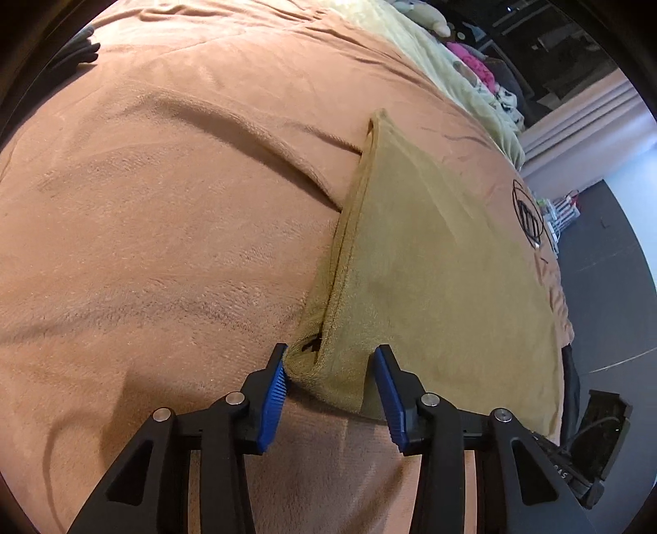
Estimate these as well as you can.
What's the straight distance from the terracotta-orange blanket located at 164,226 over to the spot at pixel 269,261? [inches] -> roughly 2.2 in
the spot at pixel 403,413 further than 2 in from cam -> Yep
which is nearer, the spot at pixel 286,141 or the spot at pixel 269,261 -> I'd say the spot at pixel 269,261.
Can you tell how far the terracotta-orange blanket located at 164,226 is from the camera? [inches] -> I'd say 3.9 in.
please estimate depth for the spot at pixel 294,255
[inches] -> About 5.3 in from the camera.
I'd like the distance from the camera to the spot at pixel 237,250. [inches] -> Roughly 4.6 in from the viewpoint.
